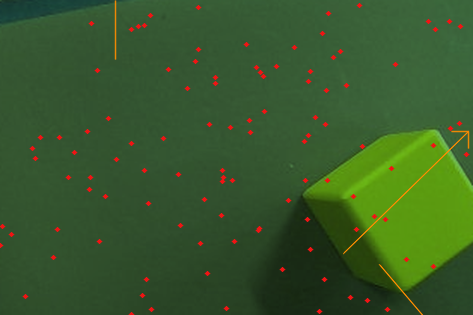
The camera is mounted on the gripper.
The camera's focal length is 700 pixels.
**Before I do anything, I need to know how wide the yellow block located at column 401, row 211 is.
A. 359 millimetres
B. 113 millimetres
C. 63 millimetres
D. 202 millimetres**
C

